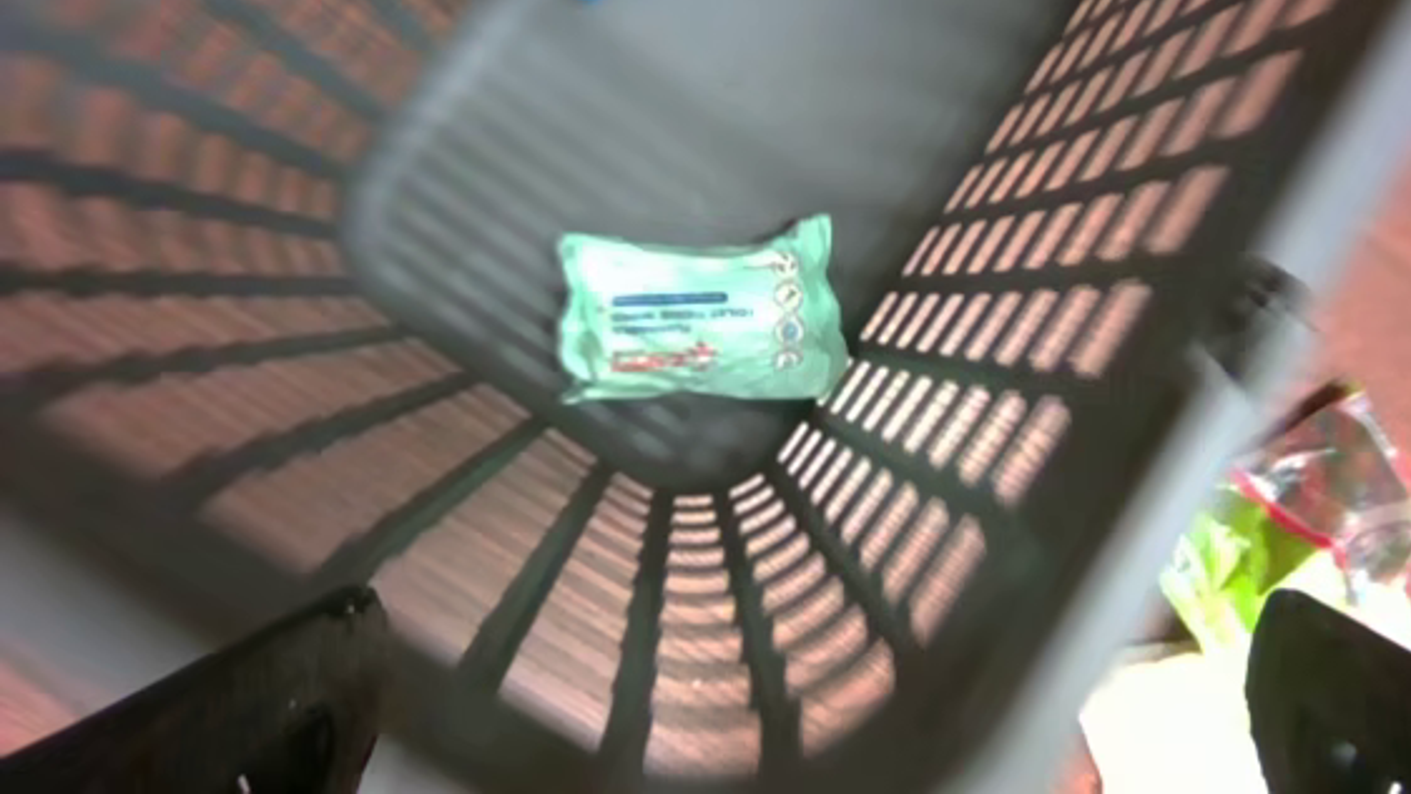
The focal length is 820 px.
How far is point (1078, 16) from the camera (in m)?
0.390
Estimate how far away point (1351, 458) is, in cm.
45.2
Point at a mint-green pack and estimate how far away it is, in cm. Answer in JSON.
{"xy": [711, 320], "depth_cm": 35.7}
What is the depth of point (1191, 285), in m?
0.172
